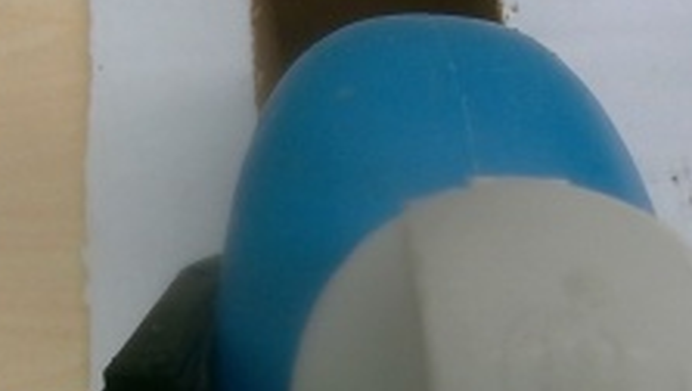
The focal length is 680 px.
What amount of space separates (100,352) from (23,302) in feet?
0.207

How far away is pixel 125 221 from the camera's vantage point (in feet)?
1.421

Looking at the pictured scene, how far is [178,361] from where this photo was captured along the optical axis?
0.242ft

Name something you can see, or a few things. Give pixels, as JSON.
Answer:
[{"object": "white cap", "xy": [572, 377]}]

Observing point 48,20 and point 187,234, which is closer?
point 187,234

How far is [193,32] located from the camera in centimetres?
45.5

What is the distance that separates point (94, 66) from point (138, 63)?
2.9cm

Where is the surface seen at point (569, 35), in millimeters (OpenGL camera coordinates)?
(145, 103, -442)

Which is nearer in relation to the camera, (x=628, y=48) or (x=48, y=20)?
(x=628, y=48)

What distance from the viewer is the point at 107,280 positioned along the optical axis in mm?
427

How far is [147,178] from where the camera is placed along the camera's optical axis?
437 mm

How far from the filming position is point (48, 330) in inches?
16.90

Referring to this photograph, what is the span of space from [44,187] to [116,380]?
1.354 feet

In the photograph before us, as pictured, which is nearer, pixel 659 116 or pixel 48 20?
pixel 659 116

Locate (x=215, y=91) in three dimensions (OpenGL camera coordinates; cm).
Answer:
(-8.4, 6.6, -44.6)

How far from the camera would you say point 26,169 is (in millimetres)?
450

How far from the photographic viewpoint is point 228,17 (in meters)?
0.455

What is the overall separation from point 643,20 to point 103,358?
0.409m
